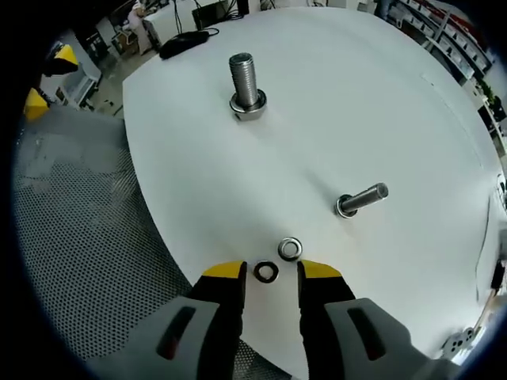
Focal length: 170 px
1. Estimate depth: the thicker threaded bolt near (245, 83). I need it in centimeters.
approximately 11.7 cm
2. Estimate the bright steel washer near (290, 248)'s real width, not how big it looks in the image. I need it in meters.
approximately 0.020 m
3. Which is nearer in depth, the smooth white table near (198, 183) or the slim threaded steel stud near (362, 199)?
the slim threaded steel stud
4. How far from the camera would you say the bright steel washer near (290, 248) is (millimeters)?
approximately 125 mm
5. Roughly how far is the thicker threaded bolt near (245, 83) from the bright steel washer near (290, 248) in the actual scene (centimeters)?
approximately 13.9 cm
